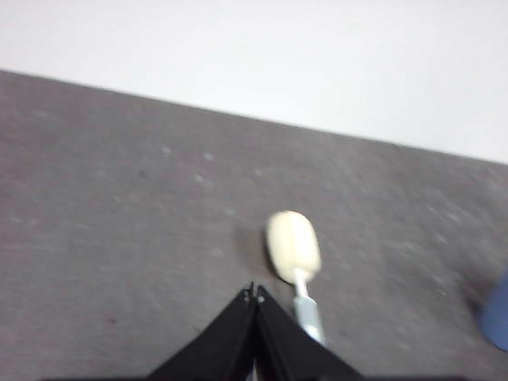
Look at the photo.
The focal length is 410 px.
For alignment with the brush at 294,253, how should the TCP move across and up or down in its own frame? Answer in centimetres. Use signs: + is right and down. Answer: (+4.1, +11.2)
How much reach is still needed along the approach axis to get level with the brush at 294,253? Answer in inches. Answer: 10.9
